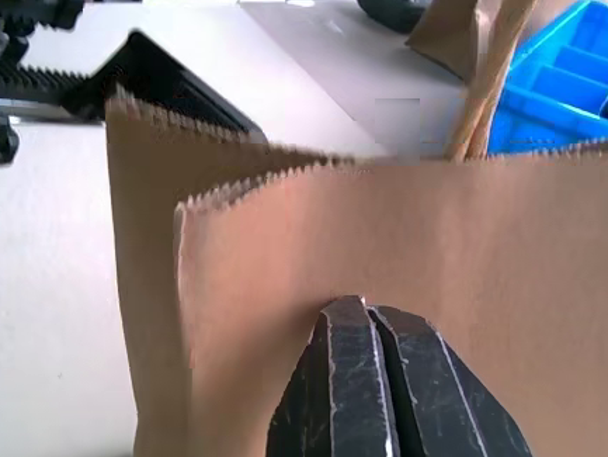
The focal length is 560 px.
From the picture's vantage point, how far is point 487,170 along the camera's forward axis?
106mm

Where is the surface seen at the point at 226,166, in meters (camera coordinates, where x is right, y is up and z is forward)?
(-0.014, 0.011, 0.100)

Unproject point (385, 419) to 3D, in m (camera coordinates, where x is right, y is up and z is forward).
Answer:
(0.009, -0.022, 0.062)

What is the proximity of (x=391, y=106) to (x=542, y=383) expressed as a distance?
38.8 centimetres

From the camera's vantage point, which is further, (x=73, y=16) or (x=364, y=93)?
(x=364, y=93)

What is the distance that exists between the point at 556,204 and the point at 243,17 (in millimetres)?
549

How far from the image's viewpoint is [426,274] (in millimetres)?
105

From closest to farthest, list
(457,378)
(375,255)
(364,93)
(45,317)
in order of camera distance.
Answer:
(457,378)
(375,255)
(45,317)
(364,93)

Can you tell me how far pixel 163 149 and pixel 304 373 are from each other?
5.0 centimetres

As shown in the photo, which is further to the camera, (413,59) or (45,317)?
(413,59)

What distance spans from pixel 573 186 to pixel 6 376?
0.202 meters

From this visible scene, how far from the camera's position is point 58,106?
14.5 cm

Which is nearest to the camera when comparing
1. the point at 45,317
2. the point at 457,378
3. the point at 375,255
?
the point at 457,378

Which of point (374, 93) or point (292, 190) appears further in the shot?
point (374, 93)

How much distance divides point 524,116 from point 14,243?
28.9cm

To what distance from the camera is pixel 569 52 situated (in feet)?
1.614

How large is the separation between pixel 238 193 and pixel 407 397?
1.56 inches

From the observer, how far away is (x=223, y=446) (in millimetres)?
97

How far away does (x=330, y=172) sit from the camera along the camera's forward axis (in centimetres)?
9.4

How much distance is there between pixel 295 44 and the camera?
558mm

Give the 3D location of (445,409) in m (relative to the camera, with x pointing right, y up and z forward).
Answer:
(0.017, -0.021, 0.064)

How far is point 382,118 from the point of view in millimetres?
458

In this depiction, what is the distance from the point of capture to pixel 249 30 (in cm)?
57.3
